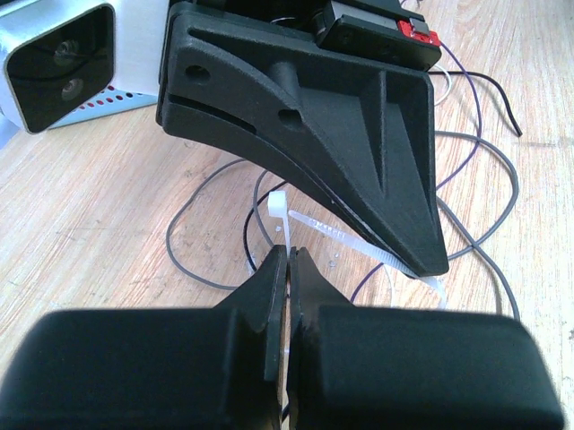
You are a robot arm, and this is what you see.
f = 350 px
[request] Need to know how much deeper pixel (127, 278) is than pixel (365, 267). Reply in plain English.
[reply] Close to 2in.
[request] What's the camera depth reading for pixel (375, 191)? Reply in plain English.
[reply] Roughly 5in from the viewpoint.
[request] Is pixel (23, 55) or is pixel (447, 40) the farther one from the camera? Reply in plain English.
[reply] Looks like pixel (447, 40).
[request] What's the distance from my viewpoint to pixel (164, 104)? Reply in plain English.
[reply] About 5in from the camera.
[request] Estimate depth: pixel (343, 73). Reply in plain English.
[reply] Somewhere near 5in.
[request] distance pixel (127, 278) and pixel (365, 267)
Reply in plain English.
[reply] That's roughly 8in.
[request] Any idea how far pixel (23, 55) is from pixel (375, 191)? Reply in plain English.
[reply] ~5in
